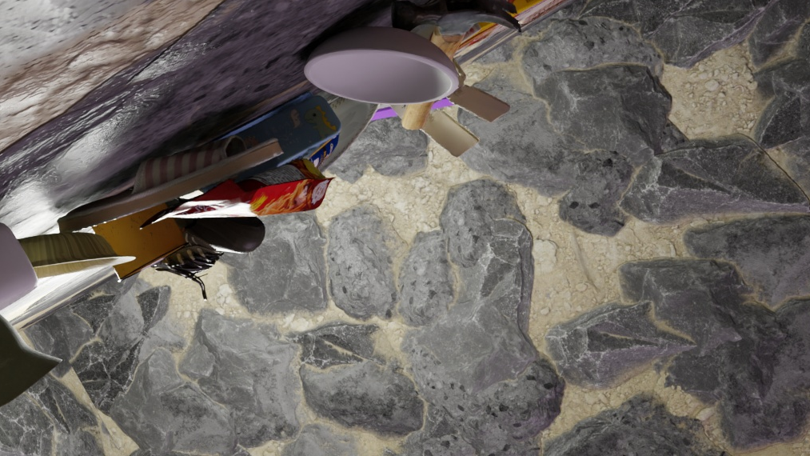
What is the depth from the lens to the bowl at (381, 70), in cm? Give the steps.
Edge pixels: (304, 65), (459, 83)
Real size across the view ≈ 15.2 cm
Size in pixels = √((459 − 304)² + (83 − 65)²) = 156 px
Focal length ≈ 730 px
Distance = focal length × real size / size in pixels = 730 × 15.2 / 156 = 71.1 cm
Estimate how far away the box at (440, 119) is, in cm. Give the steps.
Edge pixels: (462, 69), (404, 128)
Real size across the view ≈ 11.9 cm
Size in pixels = √((462 − 404)² + (128 − 69)²) = 83 px
Distance = focal length × real size / size in pixels = 730 × 11.9 / 83 = 104.7 cm
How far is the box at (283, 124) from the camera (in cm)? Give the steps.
Edge pixels: (232, 178), (341, 123)
Real size across the view ≈ 15.8 cm
Size in pixels = √((341 − 232)² + (178 − 123)²) = 122 px
Distance = focal length × real size / size in pixels = 730 × 15.8 / 122 = 94.5 cm
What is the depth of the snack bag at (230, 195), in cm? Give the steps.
Edge pixels: (147, 220), (323, 198)
Real size across the view ≈ 20.0 cm
Size in pixels = √((323 − 147)² + (220 − 198)²) = 177 px
Distance = focal length × real size / size in pixels = 730 × 20.0 / 177 = 82.5 cm
